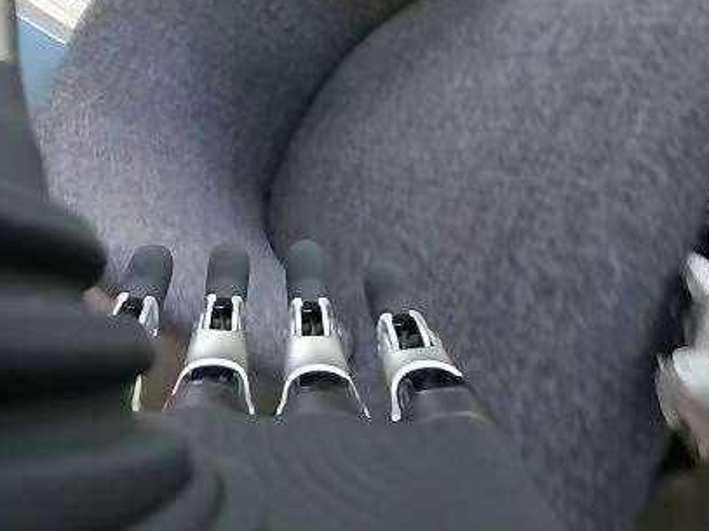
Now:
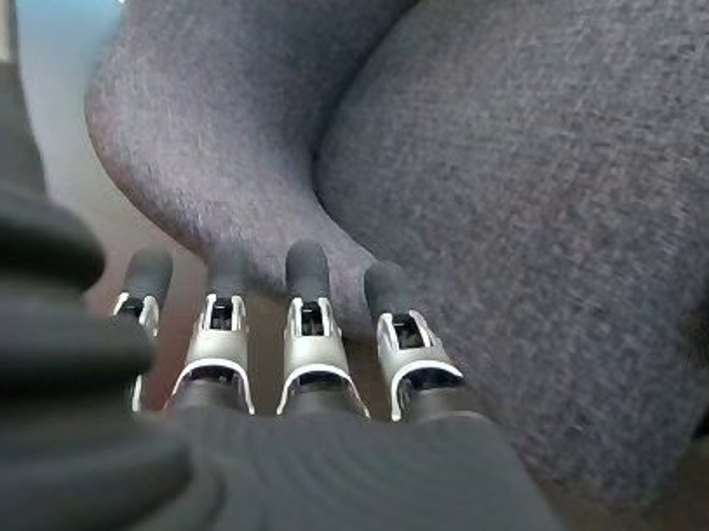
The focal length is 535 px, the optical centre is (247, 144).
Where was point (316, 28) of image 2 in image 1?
[263, 68]
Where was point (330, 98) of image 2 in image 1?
[280, 137]
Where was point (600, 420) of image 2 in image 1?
[553, 486]
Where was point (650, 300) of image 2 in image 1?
[593, 353]
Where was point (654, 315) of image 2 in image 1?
[598, 369]
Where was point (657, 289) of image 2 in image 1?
[599, 342]
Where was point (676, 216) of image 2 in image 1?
[613, 264]
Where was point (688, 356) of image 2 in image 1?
[636, 408]
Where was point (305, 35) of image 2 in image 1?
[253, 75]
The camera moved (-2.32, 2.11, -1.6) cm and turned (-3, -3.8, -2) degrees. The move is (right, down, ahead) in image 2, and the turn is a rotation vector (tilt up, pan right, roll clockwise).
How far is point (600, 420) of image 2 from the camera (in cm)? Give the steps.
Match in image 1: (553, 486)
Lens distortion: too large to triangulate
Depth ≈ 34.8 cm
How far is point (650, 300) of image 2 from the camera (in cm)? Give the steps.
Match in image 1: (593, 353)
Lens distortion: too large to triangulate
Depth ≈ 35.3 cm
